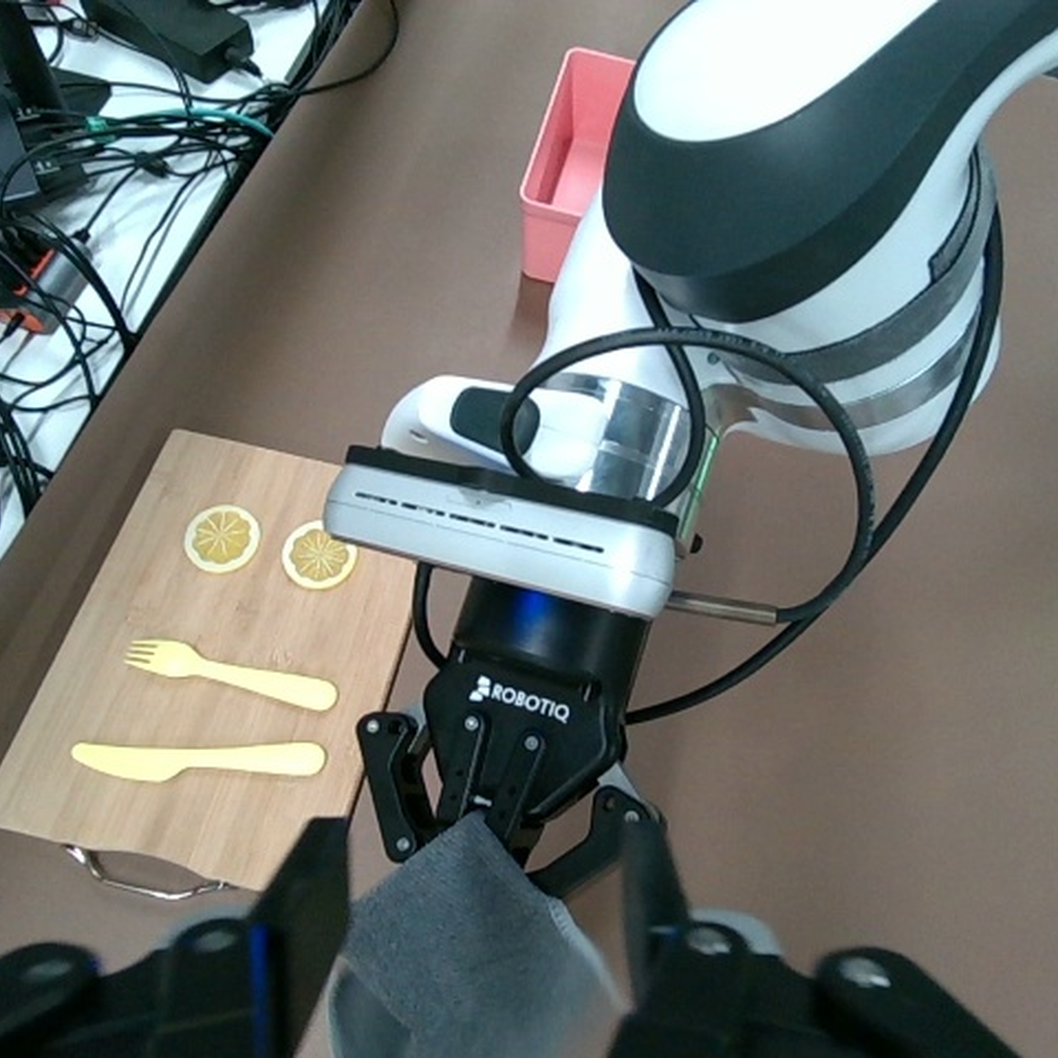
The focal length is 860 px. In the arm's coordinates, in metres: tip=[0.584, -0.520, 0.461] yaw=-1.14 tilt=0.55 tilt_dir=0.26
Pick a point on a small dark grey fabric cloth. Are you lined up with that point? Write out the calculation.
Small dark grey fabric cloth: pixel (466, 959)
Spot straight below the gripper: (472, 899)
Error right in the picture ≈ -0.003 m
Error up in the picture ≈ -0.018 m
Picture right, in the arm's axes = (cos(yaw), sin(yaw)) = (cos(-1.14), sin(-1.14)) = (0.418, -0.909)
Picture up, in the arm's axes = (-sin(yaw), cos(yaw)) = (0.909, 0.418)
Move = error right * picture right + error up * picture up = -0.003 * (0.418, -0.909) + (-0.018) * (0.909, 0.418) = (-0.018, -0.005) m
Goal = tip + move = (0.584, -0.520) + (-0.018, -0.005) = (0.566, -0.525) m
Distance to move = sqrt((-0.018)^2 + (-0.005)^2) = 0.019 m
Lined up (within 0.02 m)? 0.019 < 0.02, so yes
